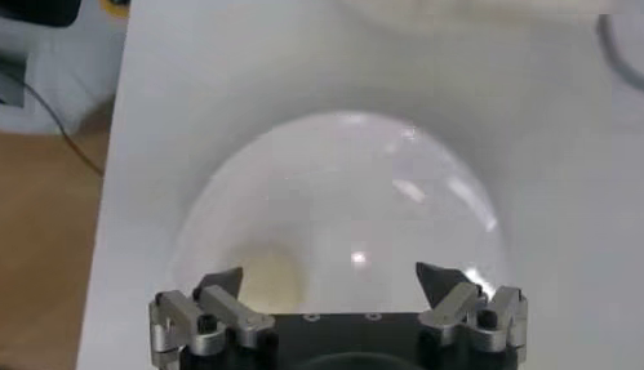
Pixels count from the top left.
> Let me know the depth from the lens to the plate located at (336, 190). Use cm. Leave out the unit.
40.1
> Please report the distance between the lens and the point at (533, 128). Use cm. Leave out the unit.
44.0
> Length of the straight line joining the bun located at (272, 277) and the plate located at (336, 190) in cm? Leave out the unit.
10.1
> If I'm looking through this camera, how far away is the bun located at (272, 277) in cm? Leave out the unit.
39.6
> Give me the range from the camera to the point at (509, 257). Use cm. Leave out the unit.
44.0
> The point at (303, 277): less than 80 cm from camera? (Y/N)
Y.
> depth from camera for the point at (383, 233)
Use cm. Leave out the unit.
41.2
